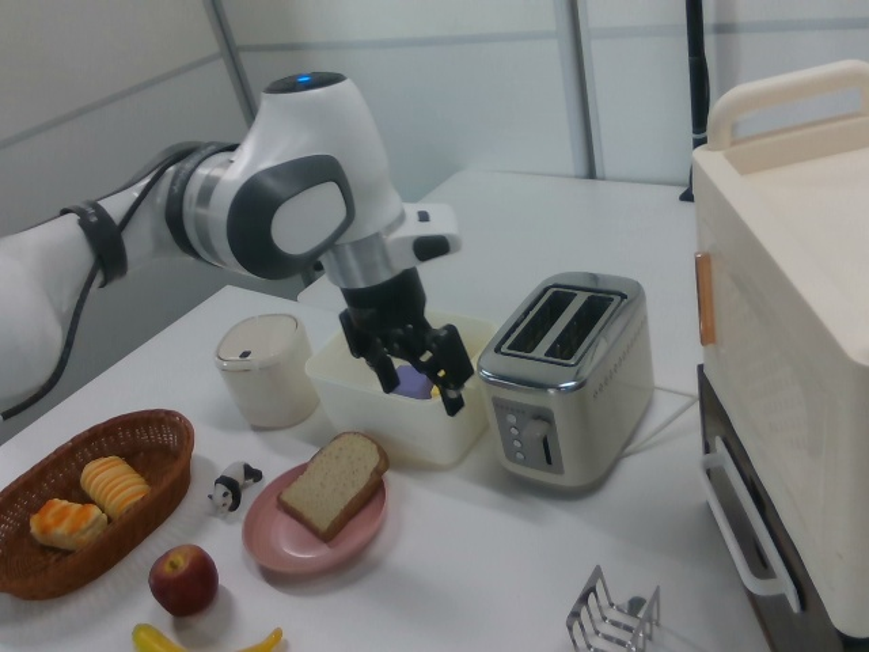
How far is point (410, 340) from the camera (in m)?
0.79
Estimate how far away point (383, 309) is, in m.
0.76
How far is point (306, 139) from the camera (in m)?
0.65
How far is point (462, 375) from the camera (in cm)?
78.8
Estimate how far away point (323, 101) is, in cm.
64.8
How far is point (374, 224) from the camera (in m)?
0.71
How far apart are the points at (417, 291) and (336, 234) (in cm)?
12.4
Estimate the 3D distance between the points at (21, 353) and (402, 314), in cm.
34.2
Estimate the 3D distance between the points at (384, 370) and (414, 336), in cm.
10.8
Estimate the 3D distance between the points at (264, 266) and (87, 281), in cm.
14.1
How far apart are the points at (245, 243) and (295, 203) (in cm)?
4.9
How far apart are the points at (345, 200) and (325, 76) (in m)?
0.10
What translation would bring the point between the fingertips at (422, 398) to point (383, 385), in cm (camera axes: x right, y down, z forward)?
-4.2, -1.3, 1.5
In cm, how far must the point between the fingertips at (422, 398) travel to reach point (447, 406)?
5.1
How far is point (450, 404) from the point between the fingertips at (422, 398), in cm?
5.1
